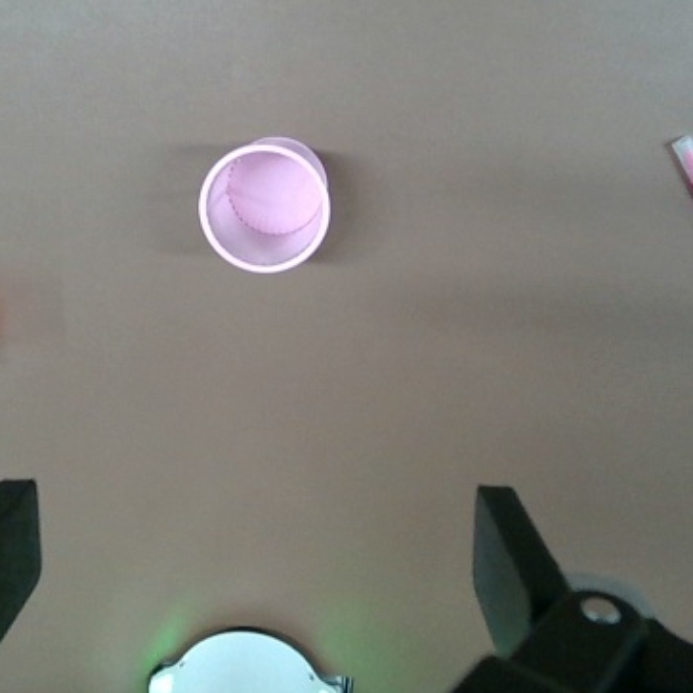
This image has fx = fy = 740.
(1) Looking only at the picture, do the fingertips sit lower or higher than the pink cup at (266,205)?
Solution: lower
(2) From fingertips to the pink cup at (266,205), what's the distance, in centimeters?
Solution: 45 centimeters
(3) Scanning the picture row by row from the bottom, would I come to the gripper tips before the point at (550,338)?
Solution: yes
